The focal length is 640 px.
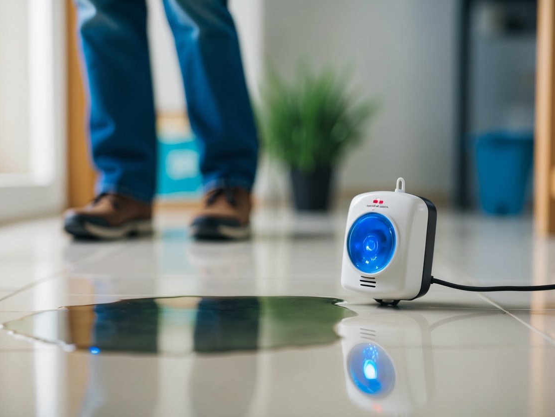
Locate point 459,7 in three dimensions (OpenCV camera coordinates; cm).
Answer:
(88, -97, 308)

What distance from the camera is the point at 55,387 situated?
0.47m

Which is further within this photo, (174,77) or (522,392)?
(174,77)

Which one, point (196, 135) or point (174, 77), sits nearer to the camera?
point (196, 135)

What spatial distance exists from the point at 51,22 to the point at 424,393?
7.13 feet

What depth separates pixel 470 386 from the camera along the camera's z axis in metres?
0.48

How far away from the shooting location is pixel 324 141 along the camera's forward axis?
2.73 meters

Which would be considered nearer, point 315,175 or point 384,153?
point 315,175

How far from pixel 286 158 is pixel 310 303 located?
204 centimetres

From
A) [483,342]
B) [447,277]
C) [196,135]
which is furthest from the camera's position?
[196,135]

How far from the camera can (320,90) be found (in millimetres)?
2737

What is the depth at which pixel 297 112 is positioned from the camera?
279 centimetres

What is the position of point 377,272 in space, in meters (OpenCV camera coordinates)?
(0.11, 0.07, 0.71)

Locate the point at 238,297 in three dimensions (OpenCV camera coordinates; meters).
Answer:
(-0.05, 0.11, 0.81)

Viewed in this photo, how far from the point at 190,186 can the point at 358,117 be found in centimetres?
82

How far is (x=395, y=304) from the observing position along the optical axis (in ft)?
2.47

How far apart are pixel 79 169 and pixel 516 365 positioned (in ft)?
7.36

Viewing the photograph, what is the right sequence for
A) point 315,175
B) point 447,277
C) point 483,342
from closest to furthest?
1. point 483,342
2. point 447,277
3. point 315,175

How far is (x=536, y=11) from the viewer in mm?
3036

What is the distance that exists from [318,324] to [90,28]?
3.44ft

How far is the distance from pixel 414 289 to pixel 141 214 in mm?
986

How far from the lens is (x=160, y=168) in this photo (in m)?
2.74

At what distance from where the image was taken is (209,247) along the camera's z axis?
1350mm
